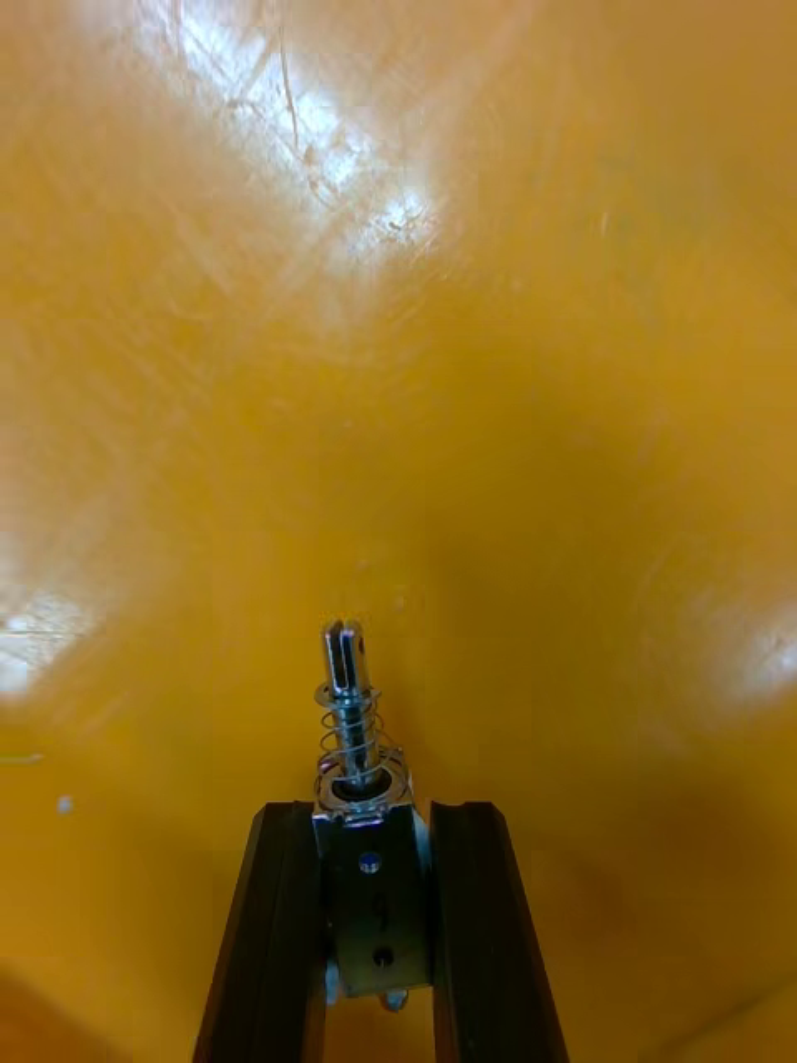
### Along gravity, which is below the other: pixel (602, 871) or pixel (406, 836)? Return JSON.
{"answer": "pixel (602, 871)"}

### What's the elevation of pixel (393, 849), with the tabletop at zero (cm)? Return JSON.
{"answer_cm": 2.4}

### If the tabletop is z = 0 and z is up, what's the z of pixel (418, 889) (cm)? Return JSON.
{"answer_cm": 2.5}

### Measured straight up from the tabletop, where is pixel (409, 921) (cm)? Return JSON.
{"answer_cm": 2.7}

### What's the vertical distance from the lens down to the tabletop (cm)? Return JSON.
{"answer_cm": 9.9}

